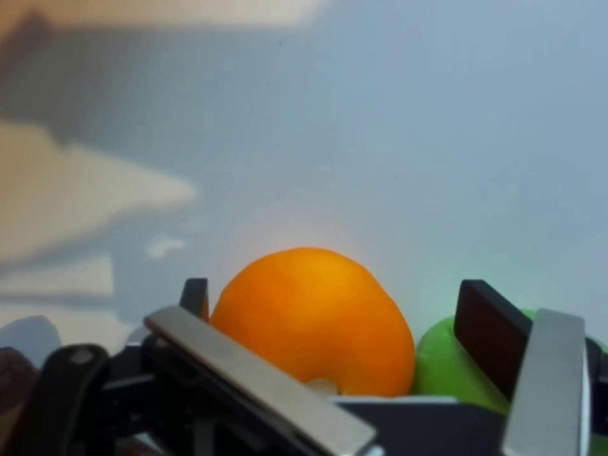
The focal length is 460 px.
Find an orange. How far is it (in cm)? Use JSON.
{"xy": [313, 316], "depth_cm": 16.7}
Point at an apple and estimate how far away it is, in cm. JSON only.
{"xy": [447, 364], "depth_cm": 17.3}
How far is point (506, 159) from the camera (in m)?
0.189
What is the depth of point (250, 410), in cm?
8.3
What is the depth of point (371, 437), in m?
0.074
